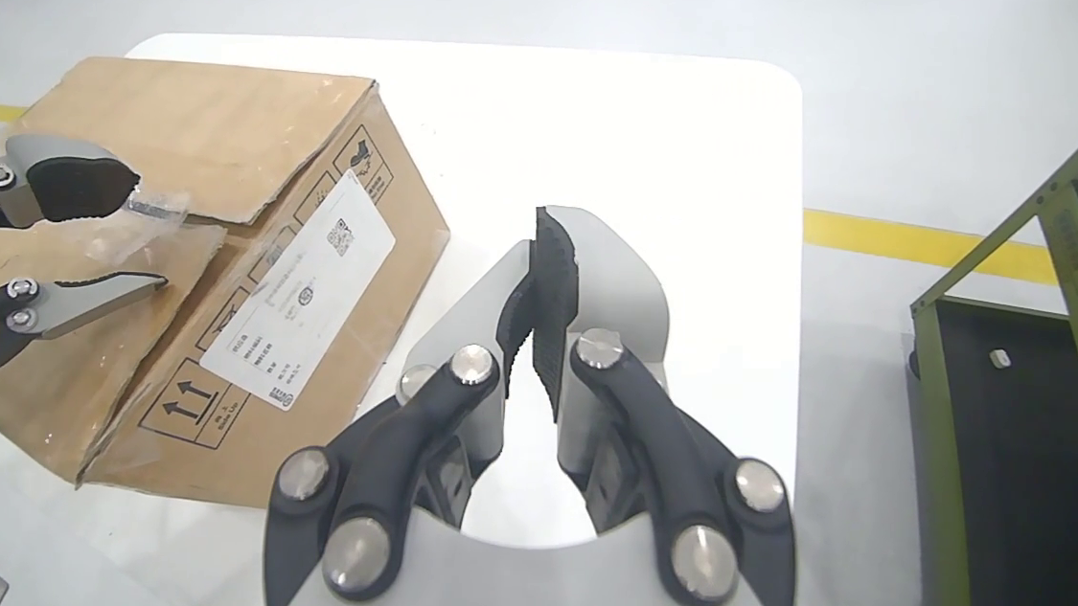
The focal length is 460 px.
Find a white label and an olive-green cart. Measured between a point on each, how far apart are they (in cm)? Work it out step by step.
White label: pixel (315, 291), depth ≈ 27.1 cm
Olive-green cart: pixel (998, 330), depth ≈ 73.2 cm
Offset across the image ≈ 91.9 cm
Depth offset = 73.2 - 27.1 = 46.1 cm
Total distance = √(offset across the image² + depth offset²) = √(91.9² + 46.1²) = 102.8 cm
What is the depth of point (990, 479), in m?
0.613
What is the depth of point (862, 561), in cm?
69.0
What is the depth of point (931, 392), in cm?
70.6
